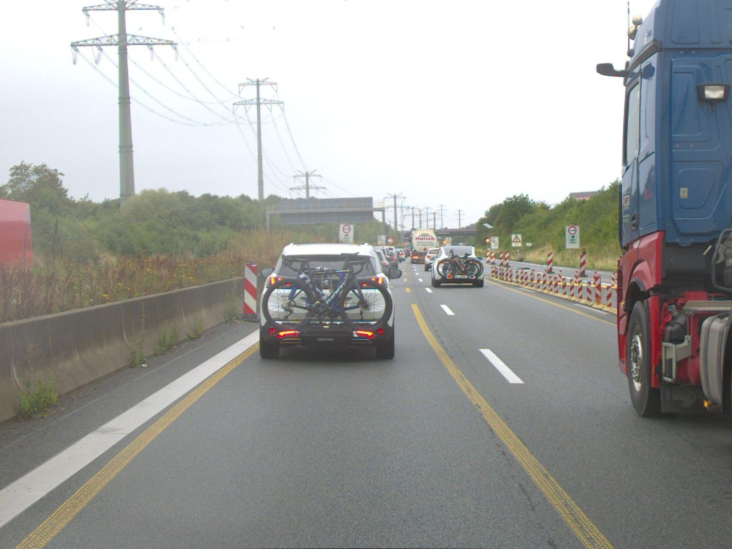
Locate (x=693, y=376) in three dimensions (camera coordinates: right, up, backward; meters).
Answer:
(2.57, -0.80, -12.34)

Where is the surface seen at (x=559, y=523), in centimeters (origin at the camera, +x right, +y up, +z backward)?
(108, -138, -878)

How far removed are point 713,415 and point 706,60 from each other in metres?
2.84

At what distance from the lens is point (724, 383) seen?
39.6 feet

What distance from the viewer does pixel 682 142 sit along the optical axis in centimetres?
1259

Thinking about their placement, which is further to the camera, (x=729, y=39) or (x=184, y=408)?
(x=184, y=408)

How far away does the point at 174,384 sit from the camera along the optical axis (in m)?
17.5

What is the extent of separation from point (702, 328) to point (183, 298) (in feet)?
43.9

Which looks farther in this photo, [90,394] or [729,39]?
[90,394]

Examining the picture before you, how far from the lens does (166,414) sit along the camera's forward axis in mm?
14104

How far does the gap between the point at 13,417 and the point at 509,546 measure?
6.04 meters

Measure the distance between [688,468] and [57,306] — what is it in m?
8.27

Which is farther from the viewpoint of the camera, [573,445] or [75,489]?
[573,445]

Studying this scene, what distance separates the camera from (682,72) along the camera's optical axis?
497 inches

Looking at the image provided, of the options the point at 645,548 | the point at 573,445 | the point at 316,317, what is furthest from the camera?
the point at 316,317

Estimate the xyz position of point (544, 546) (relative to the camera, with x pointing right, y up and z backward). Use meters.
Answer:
(0.91, -1.38, -8.01)

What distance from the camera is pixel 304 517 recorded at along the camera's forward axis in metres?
8.88

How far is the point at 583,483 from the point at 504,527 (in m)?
1.74

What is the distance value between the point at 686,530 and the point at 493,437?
13.4 ft

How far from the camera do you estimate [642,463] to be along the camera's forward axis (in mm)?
11112

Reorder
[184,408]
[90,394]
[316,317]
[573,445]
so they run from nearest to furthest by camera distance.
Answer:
[573,445] → [184,408] → [90,394] → [316,317]

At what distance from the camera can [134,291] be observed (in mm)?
21085

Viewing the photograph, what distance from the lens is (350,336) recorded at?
19.5 m
